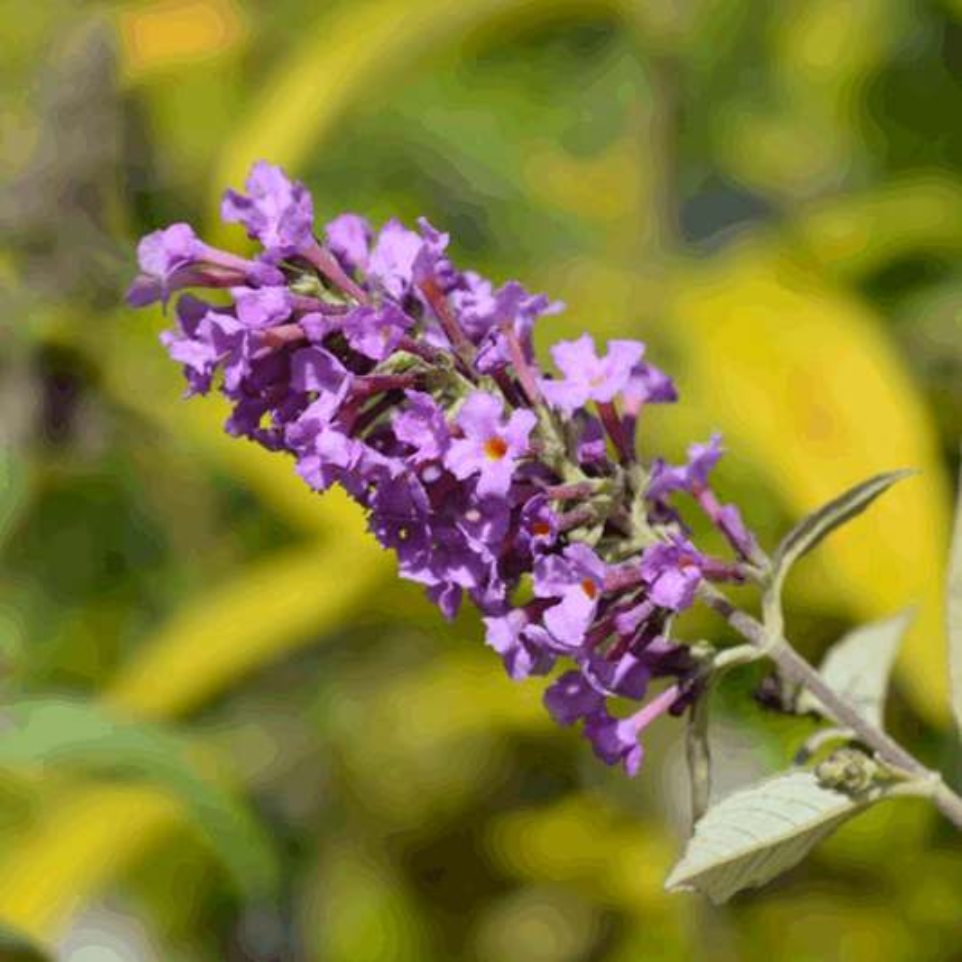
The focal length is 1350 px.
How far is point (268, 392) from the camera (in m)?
0.141
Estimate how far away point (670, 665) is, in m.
0.147
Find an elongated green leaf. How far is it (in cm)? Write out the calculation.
Location: (760, 834)
Opposite edges: (665, 885), (876, 791)
Span in pixels = √((876 − 665)² + (885 − 791)²) = 231 px
Actual span ≈ 2.4 cm
Distance from the camera = focal length × actual span ÷ span in pixels = 1350 × 2.4 ÷ 231 = 14.0 cm
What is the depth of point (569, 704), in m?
0.141
